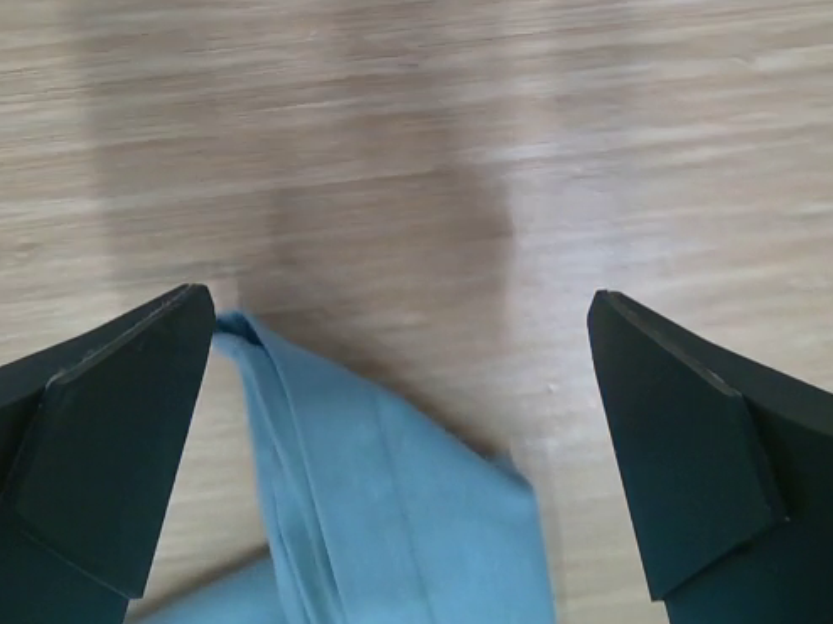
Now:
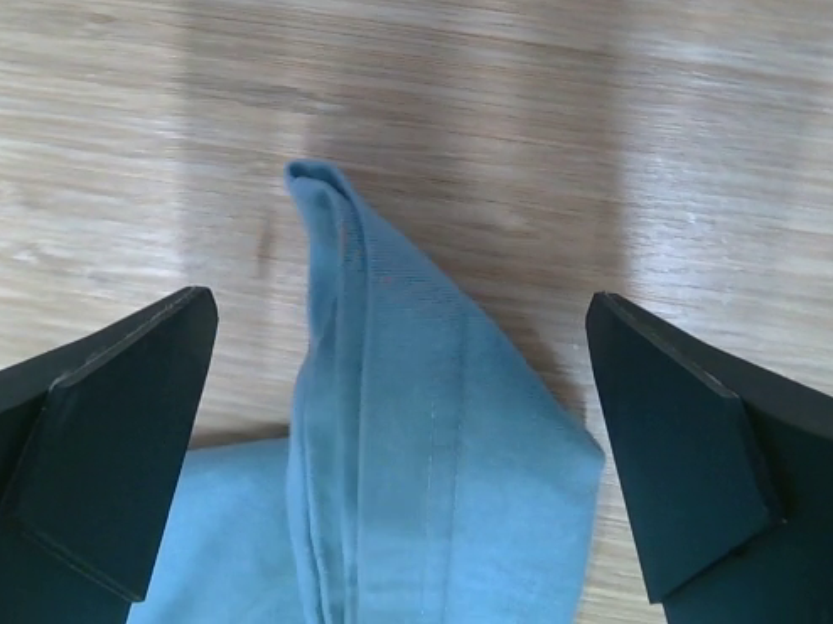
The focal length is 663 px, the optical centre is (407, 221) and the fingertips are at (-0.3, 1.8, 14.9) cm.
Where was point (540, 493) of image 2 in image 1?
[487, 533]
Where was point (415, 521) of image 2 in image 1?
[391, 590]
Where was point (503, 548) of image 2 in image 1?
[473, 591]
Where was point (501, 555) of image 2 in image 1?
[474, 598]
